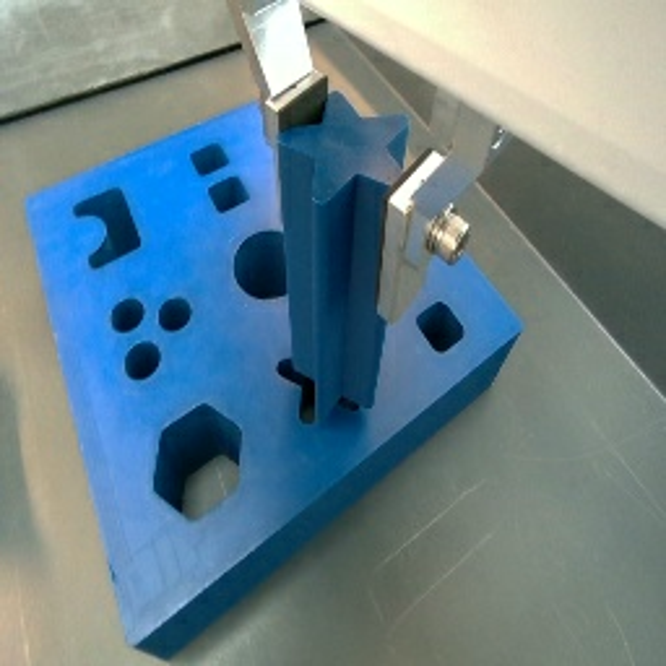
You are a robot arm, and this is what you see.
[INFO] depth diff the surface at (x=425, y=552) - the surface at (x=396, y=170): 10.7 cm.
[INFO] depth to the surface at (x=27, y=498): 22.9 cm.
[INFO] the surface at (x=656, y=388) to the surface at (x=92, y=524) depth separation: 5.0 cm.
